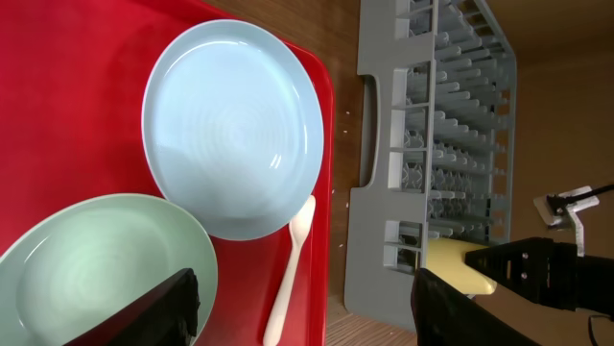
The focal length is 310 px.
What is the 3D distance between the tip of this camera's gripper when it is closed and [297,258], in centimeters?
24.2

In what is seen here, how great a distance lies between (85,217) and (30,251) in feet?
0.103

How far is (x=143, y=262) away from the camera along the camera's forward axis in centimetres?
22.2

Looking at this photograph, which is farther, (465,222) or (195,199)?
(465,222)

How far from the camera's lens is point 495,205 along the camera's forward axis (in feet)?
2.380

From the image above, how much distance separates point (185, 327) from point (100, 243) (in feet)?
0.513

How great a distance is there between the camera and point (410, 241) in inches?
14.59

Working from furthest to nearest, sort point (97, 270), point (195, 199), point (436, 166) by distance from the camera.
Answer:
point (436, 166) > point (195, 199) > point (97, 270)

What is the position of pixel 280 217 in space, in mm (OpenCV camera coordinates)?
(-26, 42, 300)

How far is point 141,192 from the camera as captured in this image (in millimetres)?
224

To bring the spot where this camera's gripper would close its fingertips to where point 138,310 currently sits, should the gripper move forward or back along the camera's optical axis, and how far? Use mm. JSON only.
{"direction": "back", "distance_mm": 29}

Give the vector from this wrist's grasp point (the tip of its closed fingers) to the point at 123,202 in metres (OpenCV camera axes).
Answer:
(-0.114, -0.016, 0.098)

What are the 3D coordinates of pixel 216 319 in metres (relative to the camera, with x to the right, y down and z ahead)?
(-0.080, 0.127, 0.270)

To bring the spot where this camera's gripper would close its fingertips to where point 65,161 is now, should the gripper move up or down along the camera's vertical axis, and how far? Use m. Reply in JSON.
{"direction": "up", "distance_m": 0.041}

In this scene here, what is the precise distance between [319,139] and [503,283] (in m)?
0.252

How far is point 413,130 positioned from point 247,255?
242 millimetres

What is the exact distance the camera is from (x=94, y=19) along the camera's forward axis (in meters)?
0.200

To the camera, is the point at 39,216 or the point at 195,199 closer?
the point at 39,216

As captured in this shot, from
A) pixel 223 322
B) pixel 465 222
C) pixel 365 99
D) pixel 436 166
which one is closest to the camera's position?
pixel 223 322

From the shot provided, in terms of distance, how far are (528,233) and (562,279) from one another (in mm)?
514

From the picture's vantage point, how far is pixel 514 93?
0.713 m

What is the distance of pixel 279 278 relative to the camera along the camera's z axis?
32.2 centimetres

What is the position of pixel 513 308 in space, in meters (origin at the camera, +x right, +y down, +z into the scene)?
(0.533, 0.348, 0.794)

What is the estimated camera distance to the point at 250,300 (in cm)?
29.6

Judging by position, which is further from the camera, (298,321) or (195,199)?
(298,321)

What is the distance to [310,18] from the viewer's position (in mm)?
354

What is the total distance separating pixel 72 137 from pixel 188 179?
0.080 metres
